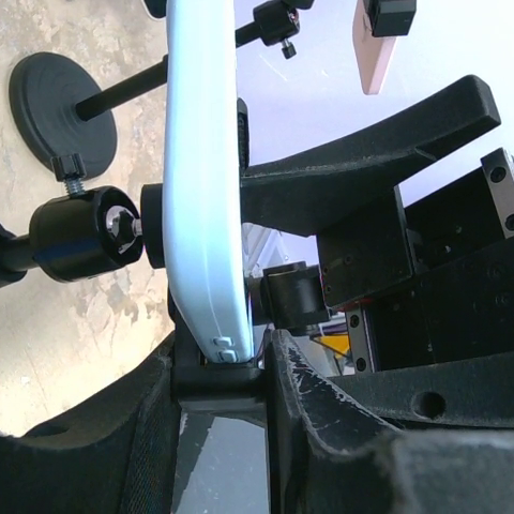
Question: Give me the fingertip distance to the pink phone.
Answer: The gap from the gripper tips to the pink phone is around 26.5 cm.

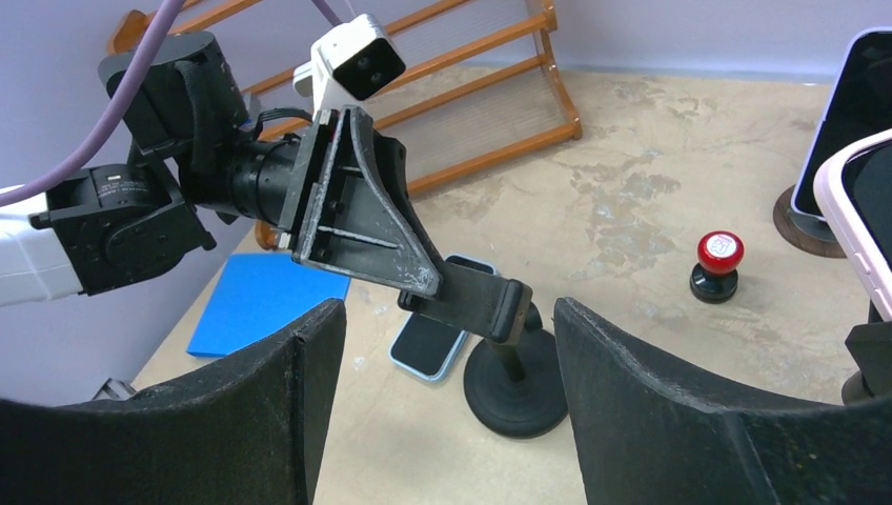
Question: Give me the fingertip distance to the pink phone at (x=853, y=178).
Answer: The gap from the gripper tips to the pink phone at (x=853, y=178) is around 13.3 cm.

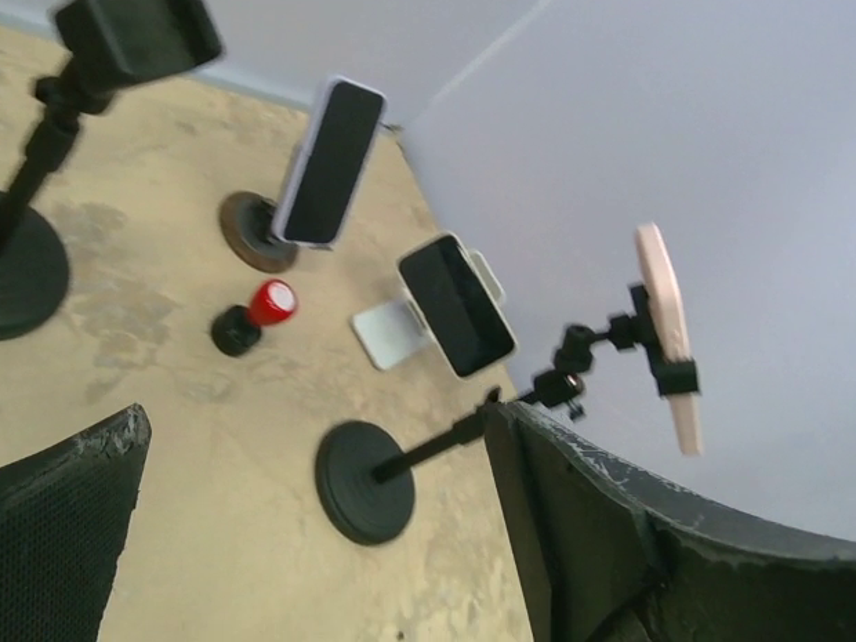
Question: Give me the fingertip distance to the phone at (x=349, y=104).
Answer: The gap from the gripper tips to the phone at (x=349, y=104) is around 41.0 cm.

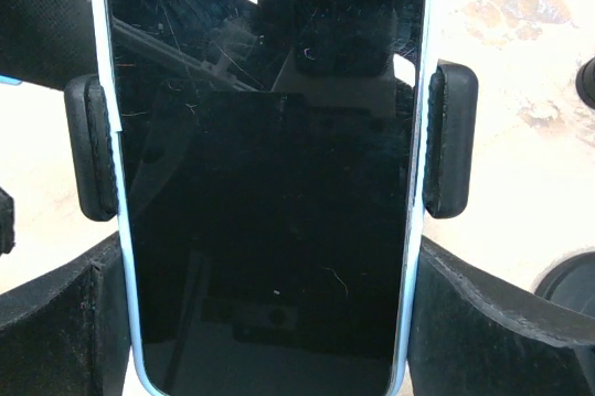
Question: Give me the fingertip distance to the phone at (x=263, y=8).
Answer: The gap from the gripper tips to the phone is around 7.0 cm.

